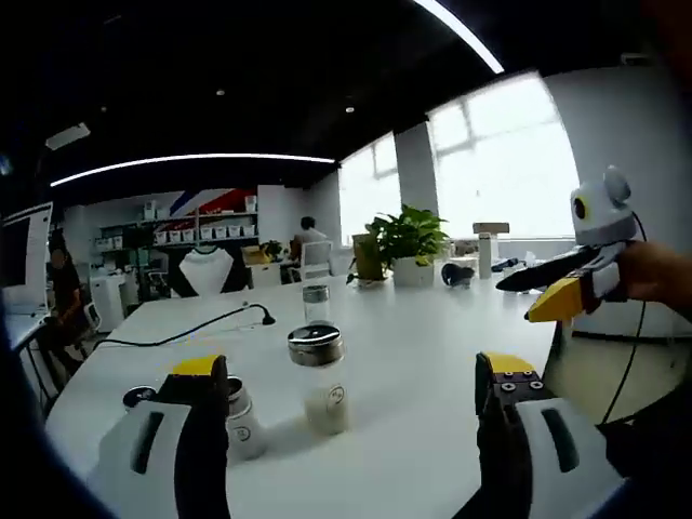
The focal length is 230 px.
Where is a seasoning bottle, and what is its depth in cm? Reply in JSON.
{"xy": [316, 345], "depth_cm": 18.8}
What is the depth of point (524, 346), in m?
0.312
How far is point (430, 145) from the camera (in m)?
2.550
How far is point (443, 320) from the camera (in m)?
0.528
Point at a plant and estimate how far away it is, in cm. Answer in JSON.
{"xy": [407, 235], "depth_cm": 95.9}
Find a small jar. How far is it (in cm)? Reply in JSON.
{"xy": [316, 294], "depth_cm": 42.8}
